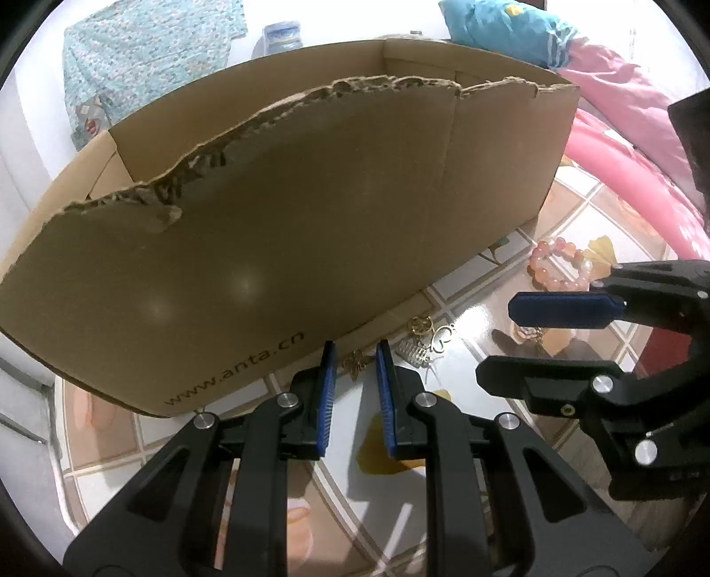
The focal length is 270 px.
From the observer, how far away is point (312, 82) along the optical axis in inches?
8.60

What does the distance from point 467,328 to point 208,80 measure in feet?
0.929

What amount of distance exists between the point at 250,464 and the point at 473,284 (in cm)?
14.4

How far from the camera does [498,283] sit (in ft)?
0.496

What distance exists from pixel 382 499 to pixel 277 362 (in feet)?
0.262

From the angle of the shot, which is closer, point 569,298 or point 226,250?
point 226,250

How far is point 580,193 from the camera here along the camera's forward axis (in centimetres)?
18.9

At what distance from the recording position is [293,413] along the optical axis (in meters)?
0.074

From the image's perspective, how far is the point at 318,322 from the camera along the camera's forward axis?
0.113 metres

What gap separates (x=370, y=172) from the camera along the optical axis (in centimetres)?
7.0

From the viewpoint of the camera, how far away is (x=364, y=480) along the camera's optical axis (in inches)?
3.78

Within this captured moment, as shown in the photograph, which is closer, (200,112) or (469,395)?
(469,395)

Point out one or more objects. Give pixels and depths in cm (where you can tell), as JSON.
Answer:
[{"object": "patterned blue cloth", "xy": [147, 53]}, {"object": "brown cardboard box", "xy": [284, 213], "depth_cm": 6.5}]

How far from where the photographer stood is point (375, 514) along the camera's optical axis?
0.282 ft

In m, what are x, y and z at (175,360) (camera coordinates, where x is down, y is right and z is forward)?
(0.028, -0.065, 0.080)

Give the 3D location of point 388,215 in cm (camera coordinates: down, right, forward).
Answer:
(-2.3, 1.1, 8.8)

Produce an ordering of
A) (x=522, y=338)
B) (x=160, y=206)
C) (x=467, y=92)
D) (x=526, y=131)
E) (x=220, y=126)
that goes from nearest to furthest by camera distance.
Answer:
(x=160, y=206) → (x=467, y=92) → (x=526, y=131) → (x=522, y=338) → (x=220, y=126)

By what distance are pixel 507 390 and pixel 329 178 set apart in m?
0.092
